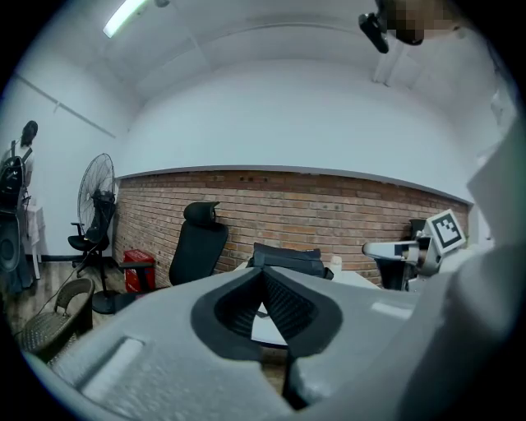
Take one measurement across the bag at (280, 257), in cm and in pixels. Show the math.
Physical size ≈ 28.6 cm
Endpoints: (253, 253), (322, 264)
Size in the image = √((322 - 253)² + (264 - 253)²) = 70 px
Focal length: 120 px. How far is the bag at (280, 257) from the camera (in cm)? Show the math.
Distance = focal length · physical size / size in the image = 120 · 28.6 / 70 = 49.0 cm
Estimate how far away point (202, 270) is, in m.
0.628
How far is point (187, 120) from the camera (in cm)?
99.9
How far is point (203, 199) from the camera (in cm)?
98.2
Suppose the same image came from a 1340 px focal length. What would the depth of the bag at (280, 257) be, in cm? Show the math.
Distance = focal length · physical size / size in the image = 1340 · 28.6 / 70 = 547.5 cm
